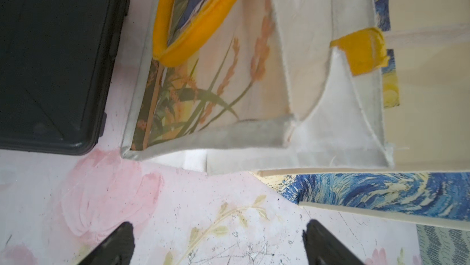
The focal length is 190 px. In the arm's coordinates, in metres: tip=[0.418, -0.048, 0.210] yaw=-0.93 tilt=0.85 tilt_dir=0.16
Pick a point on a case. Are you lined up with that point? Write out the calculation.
Case: pixel (25, 46)
Spot straight below the gripper: (154, 198)
Offset right in the image ≈ -0.133 m
Offset up in the image ≈ 0.131 m
Image right, in the arm's axes = (cos(yaw), sin(yaw)) = (cos(-0.93), sin(-0.93)) = (0.598, -0.802)
Image up, in the arm's axes = (-sin(yaw), cos(yaw)) = (0.802, 0.598)
Move = offset right × image right + offset up × image up = -0.133 × (0.598, -0.802) + 0.131 × (0.802, 0.598) = (0.026, 0.185) m
Target = tip + move = (0.418, -0.048) + (0.026, 0.185) = (0.444, 0.137) m
Length of the move = √(0.026² + 0.185²) = 0.187 m
Lined up (within 0.02 m)? 0.187 ≥ 0.02, so no
